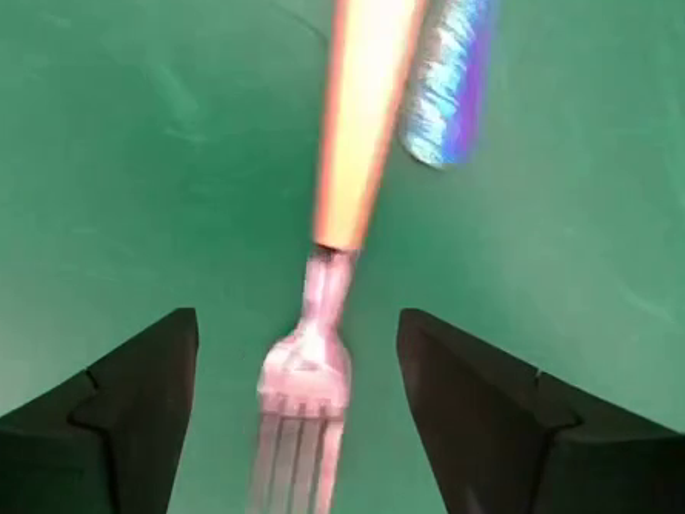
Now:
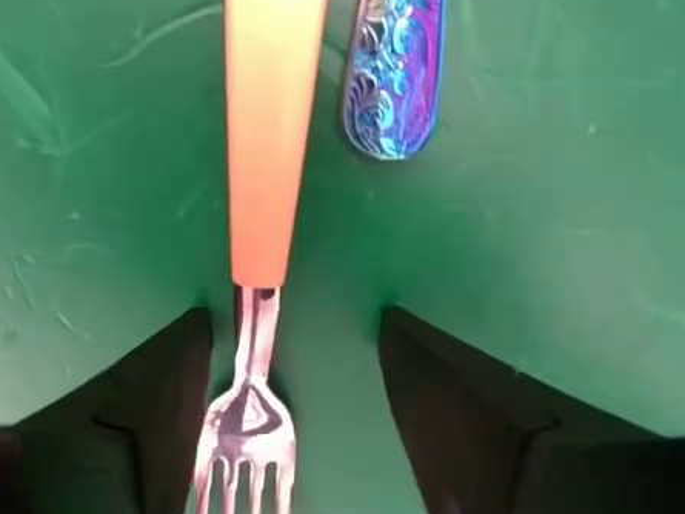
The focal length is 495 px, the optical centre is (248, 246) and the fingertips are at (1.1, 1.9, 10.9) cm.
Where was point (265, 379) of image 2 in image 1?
[332, 325]
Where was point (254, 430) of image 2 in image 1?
[314, 369]
